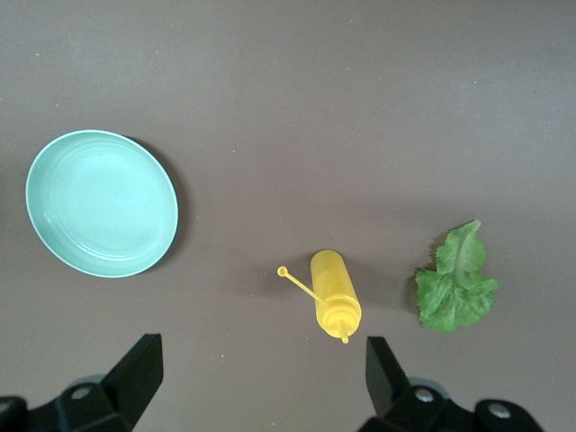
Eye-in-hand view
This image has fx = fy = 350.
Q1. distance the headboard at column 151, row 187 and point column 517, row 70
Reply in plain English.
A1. The camera can't see the headboard from here.

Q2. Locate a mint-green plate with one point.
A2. column 102, row 204

